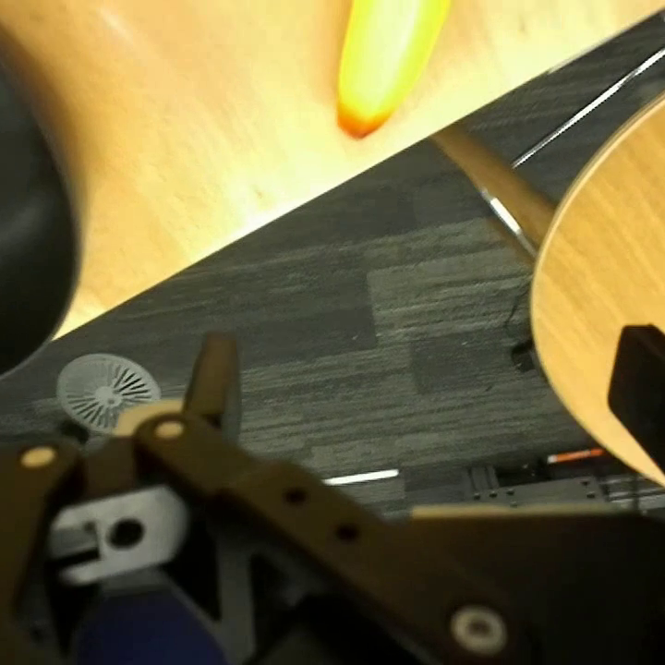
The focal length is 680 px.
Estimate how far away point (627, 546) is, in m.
0.086
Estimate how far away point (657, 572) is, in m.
0.082
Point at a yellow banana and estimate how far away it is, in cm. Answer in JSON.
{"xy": [384, 65], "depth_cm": 27.8}
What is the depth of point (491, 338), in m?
1.438
